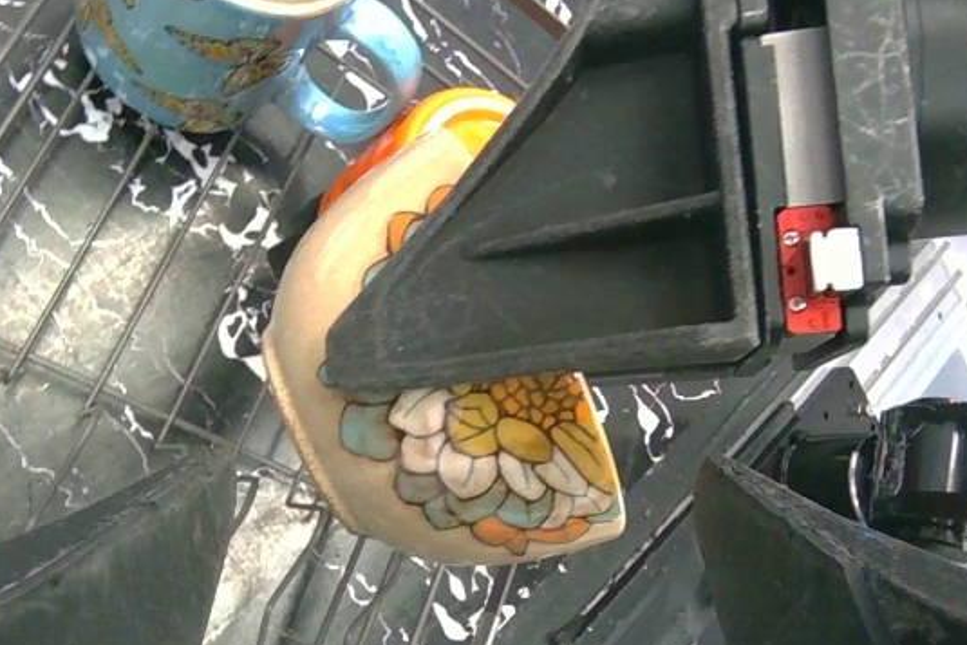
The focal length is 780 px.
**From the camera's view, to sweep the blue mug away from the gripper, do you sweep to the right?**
no

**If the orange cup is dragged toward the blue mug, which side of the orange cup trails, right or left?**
right

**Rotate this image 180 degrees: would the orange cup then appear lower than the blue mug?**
no

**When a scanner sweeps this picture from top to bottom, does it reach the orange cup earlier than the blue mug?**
no

